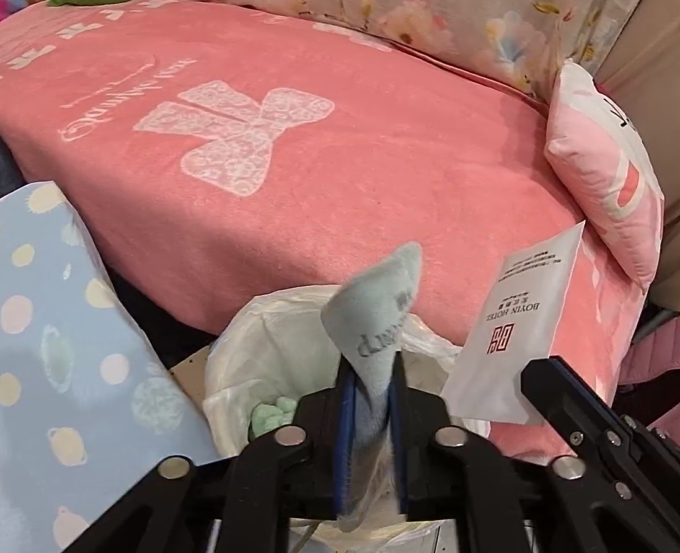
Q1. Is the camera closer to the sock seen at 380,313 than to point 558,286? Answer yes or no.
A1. Yes.

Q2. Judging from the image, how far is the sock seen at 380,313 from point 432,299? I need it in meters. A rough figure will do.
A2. 0.30 metres.

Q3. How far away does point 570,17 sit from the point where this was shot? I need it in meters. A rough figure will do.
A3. 0.55 metres.

